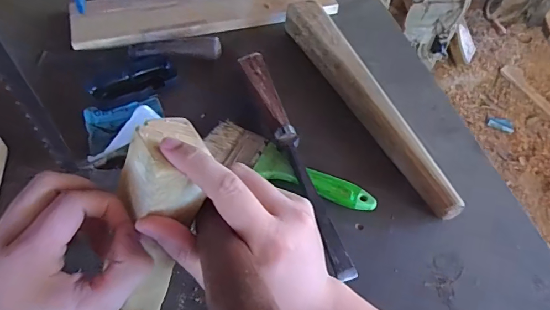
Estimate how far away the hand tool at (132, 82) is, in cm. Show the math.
Opposite edges: (88, 90), (175, 70)
Actual span parallel to the image plane ~ 11.4 cm
Span in pixels = sqrt((175 - 88)**2 + (90 - 70)**2) = 89 px
Focal length ~ 410 px
Depth = focal length * actual span / span in pixels = 410 * 11.4 / 89 = 52.5 cm
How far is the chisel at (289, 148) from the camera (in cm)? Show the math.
Opposite edges: (248, 54), (350, 281)
Actual span parallel to the image plane ~ 28.0 cm
Span in pixels = sqrt((350 - 248)**2 + (281 - 54)**2) = 249 px
Depth = focal length * actual span / span in pixels = 410 * 28.0 / 249 = 46.1 cm
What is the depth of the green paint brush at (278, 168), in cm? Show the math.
Opposite edges: (209, 132), (368, 212)
Actual span parallel to the image plane ~ 19.5 cm
Span in pixels = sqrt((368 - 209)**2 + (212 - 132)**2) = 178 px
Depth = focal length * actual span / span in pixels = 410 * 19.5 / 178 = 44.9 cm
